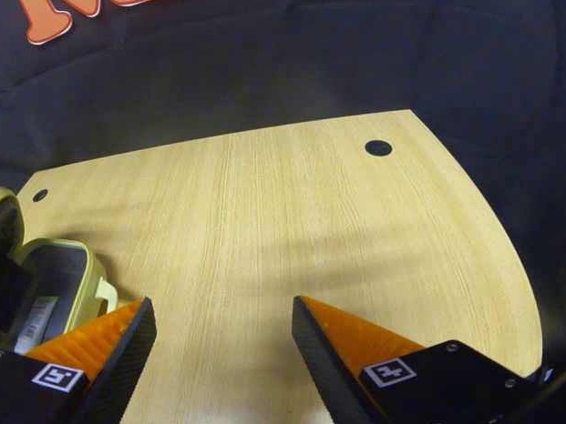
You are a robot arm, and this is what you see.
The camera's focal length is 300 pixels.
which nearer point [124, 68] or the skin care product at [37, 317]: The skin care product at [37, 317]
point [334, 336]/point [132, 95] farther from lens: Point [132, 95]
distance camera to point [262, 387]: 0.284 metres
distance the skin care product at [37, 317] to point [291, 167]: 0.554 metres
point [291, 167] depth from viewpoint: 0.558 metres
depth reading for point [217, 388]: 0.284 metres
distance camera to point [295, 228]: 0.453 metres
